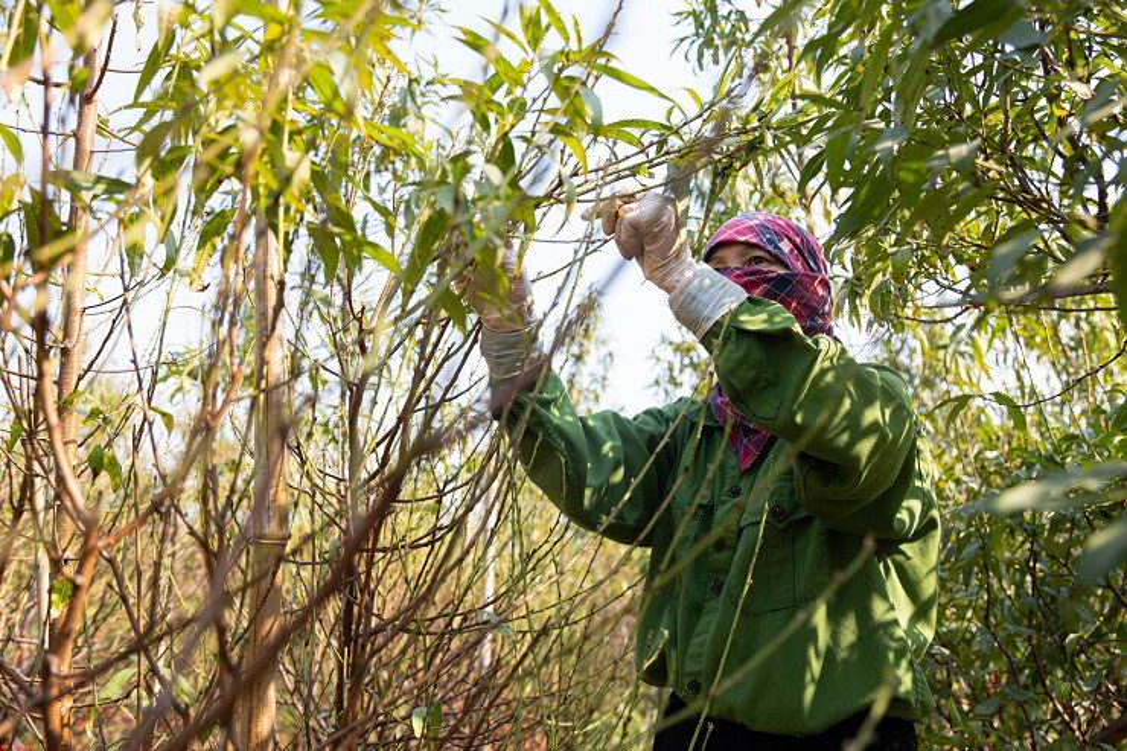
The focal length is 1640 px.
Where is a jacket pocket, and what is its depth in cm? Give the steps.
Pixel: (780, 553)
Edge pixels: (774, 610), (789, 474)
Size in the image = sqrt((789 - 774)**2 + (610 - 474)**2) = 137 px
Real size ~ 23.3 cm
Distance = focal length * real size / size in the image = 1640 * 23.3 / 137 = 278.9 cm
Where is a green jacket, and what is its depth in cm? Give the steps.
Pixel: (762, 535)
Edge pixels: (552, 373), (926, 715)
Size in the image = sqrt((926 - 552)**2 + (715 - 373)**2) = 507 px
Real size ~ 84.6 cm
Distance = focal length * real size / size in the image = 1640 * 84.6 / 507 = 273.7 cm
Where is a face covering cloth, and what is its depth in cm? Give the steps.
Pixel: (780, 290)
Edge pixels: (743, 466), (786, 220)
Size in the image = sqrt((786 - 743)**2 + (466 - 220)**2) = 250 px
Real size ~ 44.8 cm
Distance = focal length * real size / size in the image = 1640 * 44.8 / 250 = 293.9 cm
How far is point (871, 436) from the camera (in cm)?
257.2
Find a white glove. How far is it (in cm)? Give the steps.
Pixel: (651, 238)
Edge pixels: (620, 198), (683, 282)
Size in the image = sqrt((683 - 620)**2 + (282 - 198)**2) = 105 px
Real size ~ 17.1 cm
Distance = focal length * real size / size in the image = 1640 * 17.1 / 105 = 267.1 cm
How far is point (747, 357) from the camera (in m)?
2.606
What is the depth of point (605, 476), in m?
2.958
